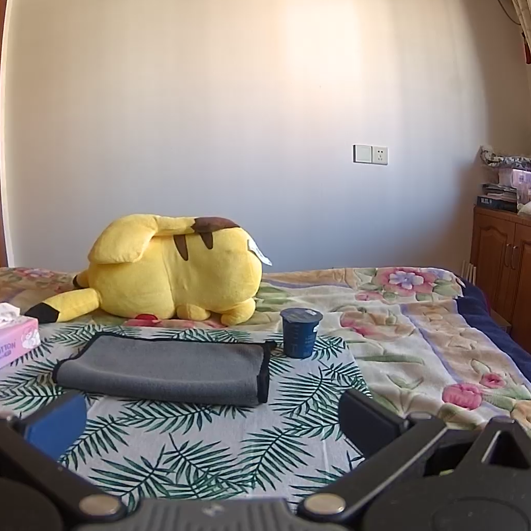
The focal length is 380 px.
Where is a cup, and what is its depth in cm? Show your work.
Location: (300, 331)
Opposite edges: (301, 308), (301, 359)
Apparent size = 359 − 308 = 51 px
Real size ≈ 8.2 cm
Depth = focal length × real size ÷ apparent size = 380 × 8.2 ÷ 51 = 61.1 cm
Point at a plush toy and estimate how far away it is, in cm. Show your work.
Location: (169, 272)
Opposite edges: (149, 316), (152, 214)
Apparent size = √((152 − 149)² + (316 − 214)²) = 102 px
Real size ≈ 22.4 cm
Depth = focal length × real size ÷ apparent size = 380 × 22.4 ÷ 102 = 83.5 cm
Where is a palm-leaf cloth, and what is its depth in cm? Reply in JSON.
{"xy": [202, 461], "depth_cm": 37.1}
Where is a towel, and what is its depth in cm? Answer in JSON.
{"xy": [166, 370], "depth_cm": 53.8}
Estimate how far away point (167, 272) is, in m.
0.80
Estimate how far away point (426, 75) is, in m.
1.40
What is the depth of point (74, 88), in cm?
165.0
